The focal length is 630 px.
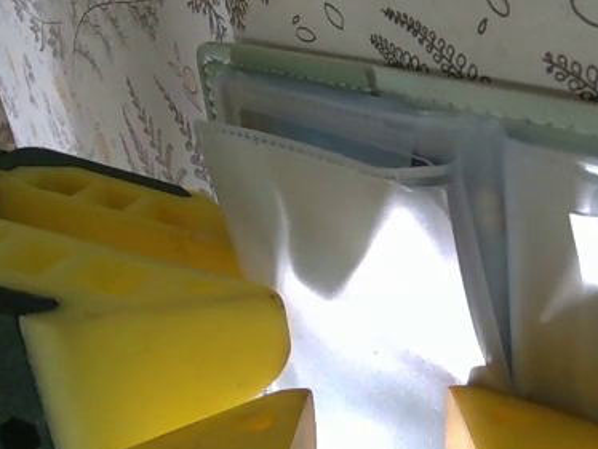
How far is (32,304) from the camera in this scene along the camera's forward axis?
9.0 centimetres

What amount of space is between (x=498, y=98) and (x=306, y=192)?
38 mm

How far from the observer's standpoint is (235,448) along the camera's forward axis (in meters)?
0.075

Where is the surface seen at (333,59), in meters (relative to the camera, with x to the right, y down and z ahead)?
(0.006, -0.027, 0.102)

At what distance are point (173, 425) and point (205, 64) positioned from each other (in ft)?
0.257

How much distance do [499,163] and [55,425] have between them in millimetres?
69

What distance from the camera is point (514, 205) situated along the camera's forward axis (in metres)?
0.073

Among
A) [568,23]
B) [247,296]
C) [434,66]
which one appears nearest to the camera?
[568,23]

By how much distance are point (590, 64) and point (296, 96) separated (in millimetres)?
56

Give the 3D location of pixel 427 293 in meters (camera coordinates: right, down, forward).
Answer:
(0.019, 0.010, 0.090)

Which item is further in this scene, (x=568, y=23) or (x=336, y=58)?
(x=336, y=58)

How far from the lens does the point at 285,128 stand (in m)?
0.115

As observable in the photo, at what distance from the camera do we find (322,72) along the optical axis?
10.5cm

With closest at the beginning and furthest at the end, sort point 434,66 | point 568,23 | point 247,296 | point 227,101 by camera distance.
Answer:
point 568,23 → point 434,66 → point 247,296 → point 227,101

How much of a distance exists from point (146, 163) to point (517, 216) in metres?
0.175

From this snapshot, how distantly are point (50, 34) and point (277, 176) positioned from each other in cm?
22.7

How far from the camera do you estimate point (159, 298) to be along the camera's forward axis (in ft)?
0.323

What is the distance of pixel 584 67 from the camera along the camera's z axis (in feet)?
0.205

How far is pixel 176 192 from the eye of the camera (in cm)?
14.2

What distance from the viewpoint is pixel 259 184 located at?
11.0cm

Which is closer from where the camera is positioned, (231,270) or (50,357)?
(50,357)

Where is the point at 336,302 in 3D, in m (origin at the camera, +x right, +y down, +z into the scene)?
(0.007, 0.013, 0.109)
